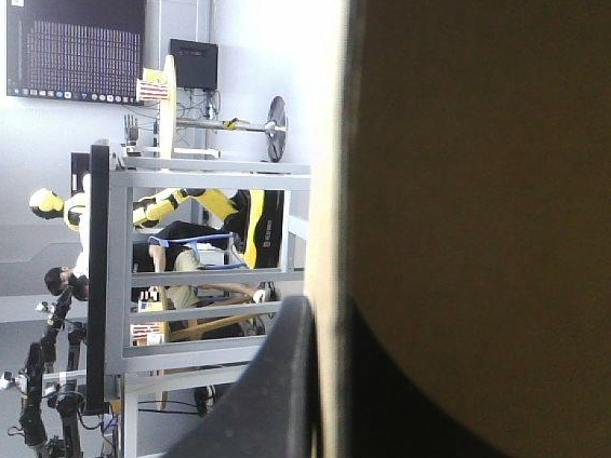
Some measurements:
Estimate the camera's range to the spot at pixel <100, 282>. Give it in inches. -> Close to 60.7 in.
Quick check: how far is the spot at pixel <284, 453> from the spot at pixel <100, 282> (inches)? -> Straight line: 62.6 in.
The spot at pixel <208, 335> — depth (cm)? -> Roughly 332.6 cm.
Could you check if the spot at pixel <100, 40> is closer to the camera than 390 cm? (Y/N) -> N
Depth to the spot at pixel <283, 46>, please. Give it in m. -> The depth is 3.504 m.
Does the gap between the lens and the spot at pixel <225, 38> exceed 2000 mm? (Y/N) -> Y
